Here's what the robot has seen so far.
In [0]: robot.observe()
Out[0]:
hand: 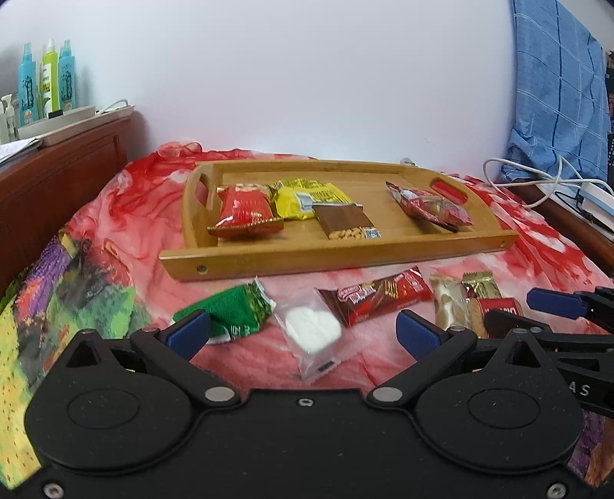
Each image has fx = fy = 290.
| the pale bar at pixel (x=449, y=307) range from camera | 0.190 metres |
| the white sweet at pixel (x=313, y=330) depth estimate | 0.163 metres |
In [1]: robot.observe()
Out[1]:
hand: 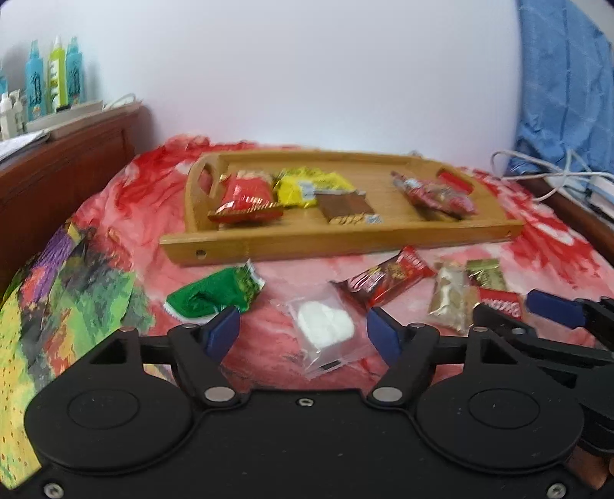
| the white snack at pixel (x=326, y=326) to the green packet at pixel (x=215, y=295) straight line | 0.069 metres |
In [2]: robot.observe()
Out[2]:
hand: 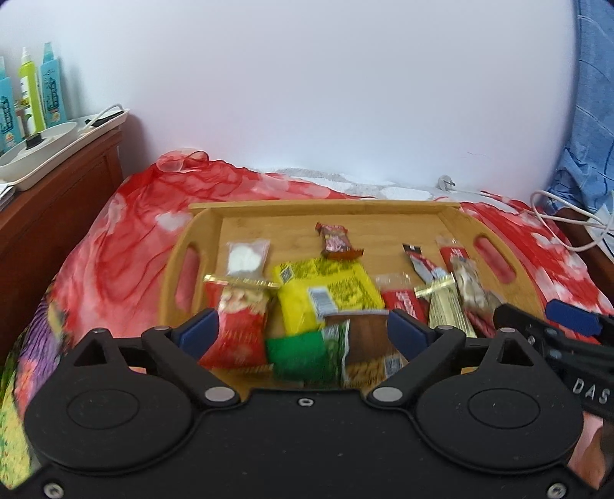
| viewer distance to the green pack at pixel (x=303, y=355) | 0.181 metres |
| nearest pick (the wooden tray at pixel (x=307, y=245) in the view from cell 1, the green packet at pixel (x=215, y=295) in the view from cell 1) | The green packet |
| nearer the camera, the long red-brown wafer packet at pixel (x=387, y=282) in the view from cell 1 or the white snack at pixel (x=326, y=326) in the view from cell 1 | The white snack |
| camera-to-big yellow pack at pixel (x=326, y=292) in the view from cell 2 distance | 0.239 metres |
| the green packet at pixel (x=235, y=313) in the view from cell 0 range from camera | 0.167 metres |
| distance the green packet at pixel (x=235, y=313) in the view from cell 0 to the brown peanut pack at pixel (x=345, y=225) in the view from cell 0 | 0.139 metres |
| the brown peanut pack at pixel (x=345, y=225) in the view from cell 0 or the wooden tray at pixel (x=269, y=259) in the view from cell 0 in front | The wooden tray |
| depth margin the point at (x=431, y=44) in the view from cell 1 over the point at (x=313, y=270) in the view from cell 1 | 0.273 metres |
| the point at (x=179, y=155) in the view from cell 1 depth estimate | 0.522 metres |
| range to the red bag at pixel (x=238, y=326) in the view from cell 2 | 0.186 metres |
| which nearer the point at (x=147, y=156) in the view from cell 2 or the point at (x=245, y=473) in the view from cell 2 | The point at (x=245, y=473) in the view from cell 2 |
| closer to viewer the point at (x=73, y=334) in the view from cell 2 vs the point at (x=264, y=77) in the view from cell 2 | The point at (x=73, y=334) in the view from cell 2 |
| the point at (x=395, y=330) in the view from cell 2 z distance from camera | 0.127 metres |
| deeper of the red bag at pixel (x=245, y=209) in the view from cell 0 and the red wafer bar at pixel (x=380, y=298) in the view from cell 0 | The red bag |
